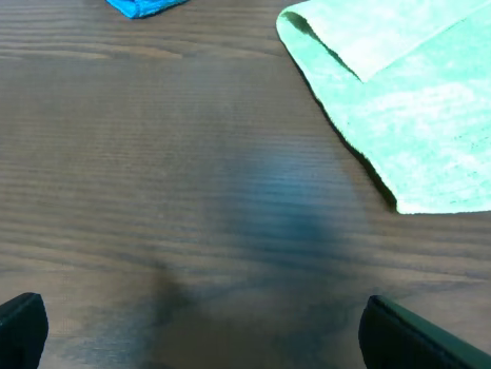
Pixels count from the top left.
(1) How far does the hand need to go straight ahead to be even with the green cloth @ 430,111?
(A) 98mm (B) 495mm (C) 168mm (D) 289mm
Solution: (C) 168mm
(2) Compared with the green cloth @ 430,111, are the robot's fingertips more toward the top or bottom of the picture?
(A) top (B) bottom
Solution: (B) bottom
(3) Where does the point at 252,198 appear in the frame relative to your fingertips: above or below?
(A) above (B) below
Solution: (A) above
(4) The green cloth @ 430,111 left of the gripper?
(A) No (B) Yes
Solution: (A) No
